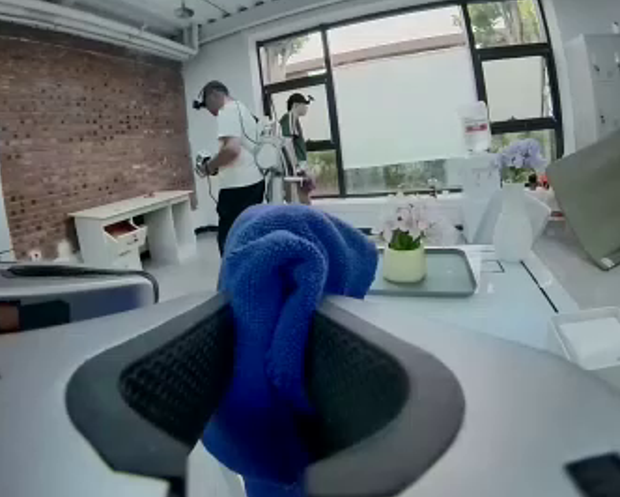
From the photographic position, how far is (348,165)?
11.154ft

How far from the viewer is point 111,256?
2112 mm

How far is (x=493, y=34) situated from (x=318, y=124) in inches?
93.90

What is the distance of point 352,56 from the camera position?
9.471 ft

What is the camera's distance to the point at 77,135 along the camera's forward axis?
2.06 m

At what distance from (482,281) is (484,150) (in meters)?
2.30

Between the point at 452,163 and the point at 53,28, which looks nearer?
the point at 53,28

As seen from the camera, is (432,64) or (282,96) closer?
(432,64)

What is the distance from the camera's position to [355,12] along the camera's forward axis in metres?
2.50

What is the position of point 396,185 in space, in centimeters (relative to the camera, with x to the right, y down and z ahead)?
(107.6, -72.6, 337.1)

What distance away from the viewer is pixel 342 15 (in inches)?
101.33

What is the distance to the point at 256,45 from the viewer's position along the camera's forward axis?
305.2cm

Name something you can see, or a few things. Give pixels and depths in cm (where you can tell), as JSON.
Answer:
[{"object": "pot", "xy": [404, 266], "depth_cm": 67.7}, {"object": "blue cloth", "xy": [271, 333]}]

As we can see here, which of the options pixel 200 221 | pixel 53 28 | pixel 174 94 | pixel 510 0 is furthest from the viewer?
pixel 200 221

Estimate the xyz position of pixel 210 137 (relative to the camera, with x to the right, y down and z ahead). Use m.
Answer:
(-1.381, -1.490, 3.507)

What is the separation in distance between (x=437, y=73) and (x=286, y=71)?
6.225 ft

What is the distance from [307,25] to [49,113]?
3071 millimetres

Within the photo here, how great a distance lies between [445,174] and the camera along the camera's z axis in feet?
10.40
